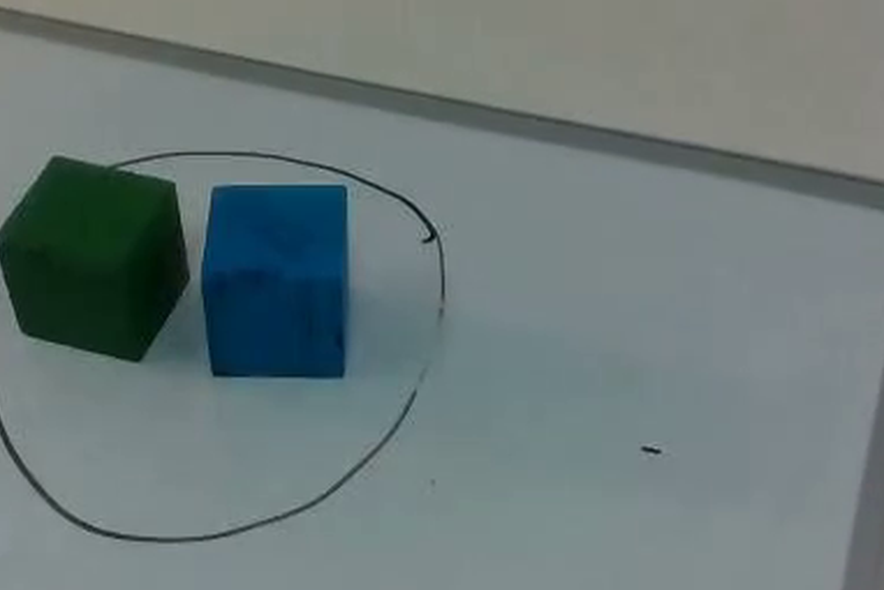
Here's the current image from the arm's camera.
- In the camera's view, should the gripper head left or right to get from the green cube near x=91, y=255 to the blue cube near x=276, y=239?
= right
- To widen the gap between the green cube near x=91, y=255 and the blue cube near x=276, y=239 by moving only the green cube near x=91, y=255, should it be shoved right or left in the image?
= left
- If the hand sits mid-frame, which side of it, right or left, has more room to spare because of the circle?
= right
